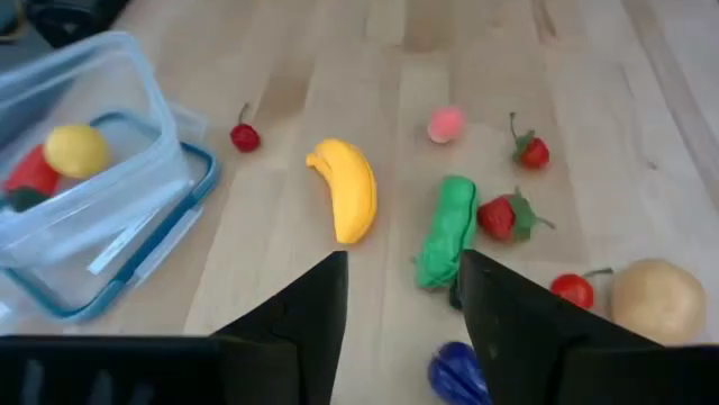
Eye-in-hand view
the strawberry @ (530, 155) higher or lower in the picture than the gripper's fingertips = higher
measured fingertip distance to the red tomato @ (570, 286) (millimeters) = 170
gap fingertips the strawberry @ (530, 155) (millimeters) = 223
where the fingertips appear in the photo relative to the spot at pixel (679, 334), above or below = above
